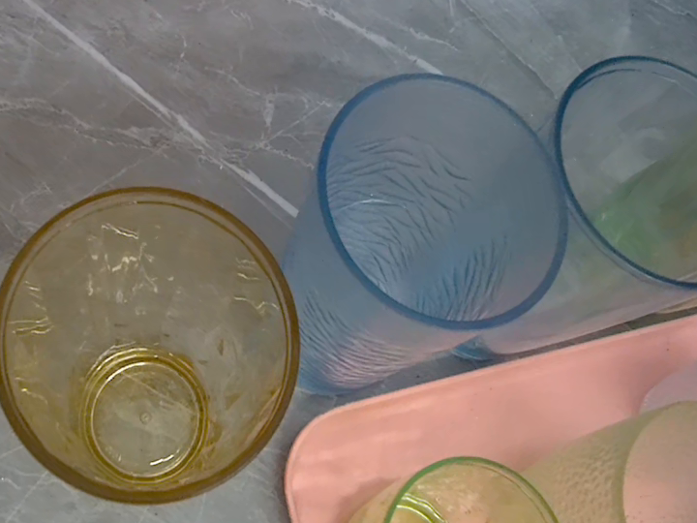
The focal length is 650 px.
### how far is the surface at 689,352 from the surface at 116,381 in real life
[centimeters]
31.4cm

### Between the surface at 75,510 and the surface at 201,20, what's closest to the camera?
the surface at 75,510

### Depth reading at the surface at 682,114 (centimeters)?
27.0cm

